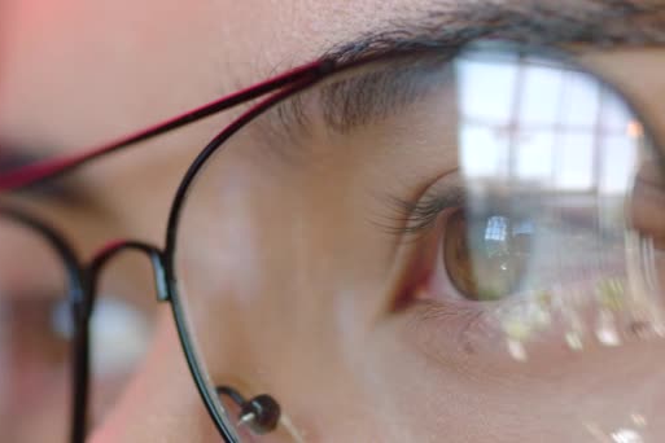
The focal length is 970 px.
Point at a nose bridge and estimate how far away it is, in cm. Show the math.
Position in the image: (125, 249)
Edge pixels: (88, 271), (163, 263)
Size in the image = √((163 − 88)² + (271 − 263)²) = 75 px
Real size ≈ 1.0 cm
Distance from the camera = focal length × real size ÷ size in the image = 970 × 1.0 ÷ 75 = 12.9 cm
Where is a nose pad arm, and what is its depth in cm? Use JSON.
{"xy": [254, 409], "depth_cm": 11.5}
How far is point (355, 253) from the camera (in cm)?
11.5
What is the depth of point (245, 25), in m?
0.114
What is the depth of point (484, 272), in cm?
10.5
